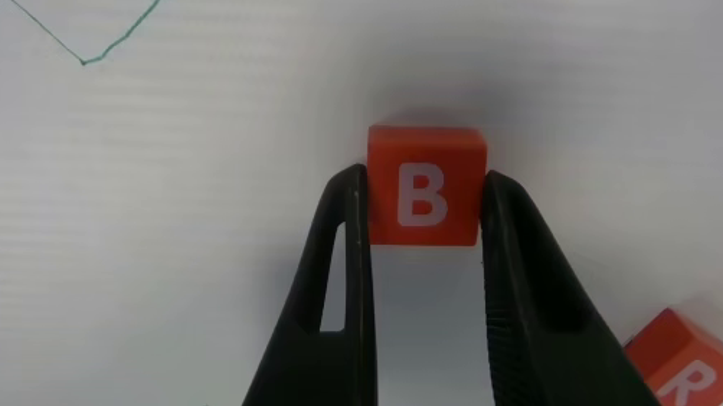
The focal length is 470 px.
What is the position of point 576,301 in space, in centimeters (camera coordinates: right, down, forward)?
(3.8, 1.8, 8.1)

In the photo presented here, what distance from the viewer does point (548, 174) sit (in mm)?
133

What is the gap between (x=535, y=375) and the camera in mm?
68

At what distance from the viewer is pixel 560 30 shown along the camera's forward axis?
117 mm

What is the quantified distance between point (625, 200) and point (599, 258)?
0.020m

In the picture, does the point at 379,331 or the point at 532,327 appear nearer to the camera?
the point at 532,327

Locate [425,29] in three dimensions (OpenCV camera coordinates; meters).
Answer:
(0.016, -0.044, 0.118)

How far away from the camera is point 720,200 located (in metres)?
0.135

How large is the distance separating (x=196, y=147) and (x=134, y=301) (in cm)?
5.9

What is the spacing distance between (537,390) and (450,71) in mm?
83

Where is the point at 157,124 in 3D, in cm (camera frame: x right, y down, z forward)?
(-5.6, -2.2, 13.0)

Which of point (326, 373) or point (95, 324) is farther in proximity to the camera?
point (95, 324)

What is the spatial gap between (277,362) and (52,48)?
0.104m

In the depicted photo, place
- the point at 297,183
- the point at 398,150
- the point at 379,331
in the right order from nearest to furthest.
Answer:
the point at 398,150
the point at 297,183
the point at 379,331

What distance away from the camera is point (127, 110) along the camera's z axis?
0.420ft

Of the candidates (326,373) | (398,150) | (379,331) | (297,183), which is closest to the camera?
(326,373)

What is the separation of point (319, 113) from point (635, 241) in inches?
4.12

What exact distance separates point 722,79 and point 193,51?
14.1cm

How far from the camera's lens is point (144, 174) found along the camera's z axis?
0.136 m

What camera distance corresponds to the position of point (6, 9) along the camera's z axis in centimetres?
11.8

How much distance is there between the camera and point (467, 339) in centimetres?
15.8

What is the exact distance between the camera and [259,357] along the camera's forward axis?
0.535 feet

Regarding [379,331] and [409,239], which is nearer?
[409,239]
